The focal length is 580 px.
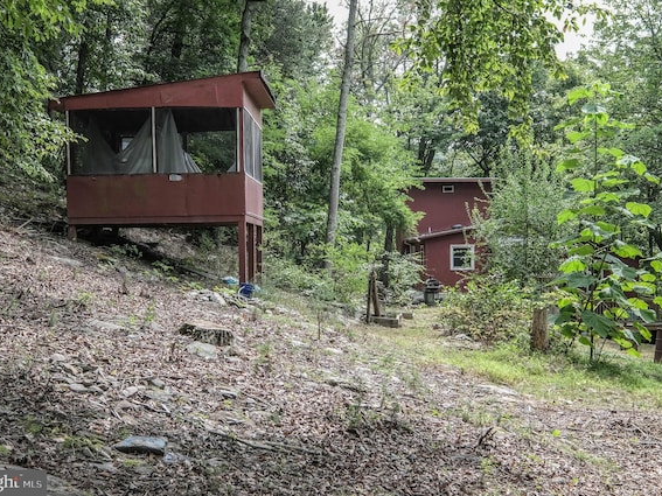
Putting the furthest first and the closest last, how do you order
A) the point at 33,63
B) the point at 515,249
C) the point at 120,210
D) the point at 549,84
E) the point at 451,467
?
the point at 549,84, the point at 515,249, the point at 120,210, the point at 33,63, the point at 451,467

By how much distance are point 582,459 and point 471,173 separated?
32.5 metres

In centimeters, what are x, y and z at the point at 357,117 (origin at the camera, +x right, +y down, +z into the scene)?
(86, -420, 1863)

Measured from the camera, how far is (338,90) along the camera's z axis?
751 inches

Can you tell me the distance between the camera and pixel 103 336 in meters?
5.50

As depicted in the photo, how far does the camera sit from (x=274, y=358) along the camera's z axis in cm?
627

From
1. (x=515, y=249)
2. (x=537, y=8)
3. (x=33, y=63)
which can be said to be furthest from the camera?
(x=515, y=249)

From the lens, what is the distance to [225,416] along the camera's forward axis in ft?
13.9

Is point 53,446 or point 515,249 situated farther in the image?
point 515,249

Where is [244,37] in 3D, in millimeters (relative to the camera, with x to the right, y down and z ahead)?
(-2345, -5711, 15819)

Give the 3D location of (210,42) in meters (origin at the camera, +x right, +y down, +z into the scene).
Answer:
(-3.76, -6.42, 18.22)

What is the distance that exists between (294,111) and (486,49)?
12.9 m

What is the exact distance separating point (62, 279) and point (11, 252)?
115 centimetres

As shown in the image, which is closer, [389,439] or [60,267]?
[389,439]

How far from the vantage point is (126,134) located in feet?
41.2

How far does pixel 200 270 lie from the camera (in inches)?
518

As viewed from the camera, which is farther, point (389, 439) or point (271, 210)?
point (271, 210)

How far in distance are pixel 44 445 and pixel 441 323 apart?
36.3 feet

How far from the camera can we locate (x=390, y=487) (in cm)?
349

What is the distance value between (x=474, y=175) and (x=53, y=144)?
97.5 ft

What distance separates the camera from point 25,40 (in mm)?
7203

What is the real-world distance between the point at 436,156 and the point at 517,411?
33644mm

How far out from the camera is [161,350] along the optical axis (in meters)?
5.51
